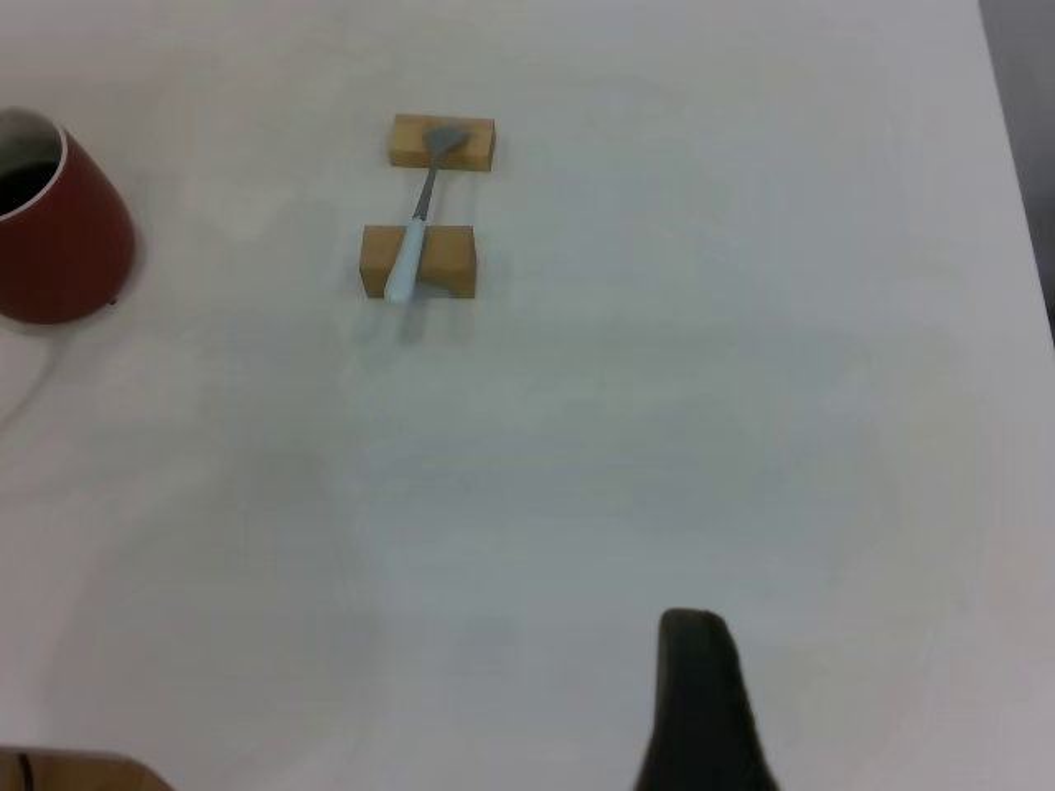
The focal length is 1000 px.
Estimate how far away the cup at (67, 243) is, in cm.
52.1
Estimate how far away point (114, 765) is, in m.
0.44
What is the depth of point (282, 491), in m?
0.50
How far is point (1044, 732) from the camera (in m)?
0.45
